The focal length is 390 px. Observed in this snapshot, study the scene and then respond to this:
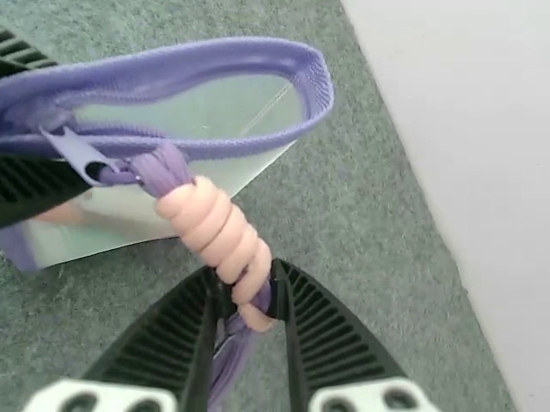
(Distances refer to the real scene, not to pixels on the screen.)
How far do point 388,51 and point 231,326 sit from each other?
40.2 centimetres

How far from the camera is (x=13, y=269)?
10.40 inches

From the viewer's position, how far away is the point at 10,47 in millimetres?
105

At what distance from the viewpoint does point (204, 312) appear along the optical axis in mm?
97

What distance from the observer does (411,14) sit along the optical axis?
396 mm

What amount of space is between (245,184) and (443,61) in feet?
0.79

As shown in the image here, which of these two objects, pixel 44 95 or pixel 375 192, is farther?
pixel 375 192

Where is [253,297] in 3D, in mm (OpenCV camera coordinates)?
(-8, 24, 103)

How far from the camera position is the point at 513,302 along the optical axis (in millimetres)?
457

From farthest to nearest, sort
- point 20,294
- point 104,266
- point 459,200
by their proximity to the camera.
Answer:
point 459,200 > point 104,266 > point 20,294

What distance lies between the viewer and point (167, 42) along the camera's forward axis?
33.9cm

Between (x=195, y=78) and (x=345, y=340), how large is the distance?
101 millimetres

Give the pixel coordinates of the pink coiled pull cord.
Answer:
[210, 225]

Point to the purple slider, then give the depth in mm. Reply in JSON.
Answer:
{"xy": [78, 154], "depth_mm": 105}

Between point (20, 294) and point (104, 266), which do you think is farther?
point (104, 266)

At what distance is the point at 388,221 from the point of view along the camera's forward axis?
17.55 inches

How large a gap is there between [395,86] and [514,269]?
24.7cm

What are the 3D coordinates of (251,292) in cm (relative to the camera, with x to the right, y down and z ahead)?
(-0.8, 2.2, 10.1)

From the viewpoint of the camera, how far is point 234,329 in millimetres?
120
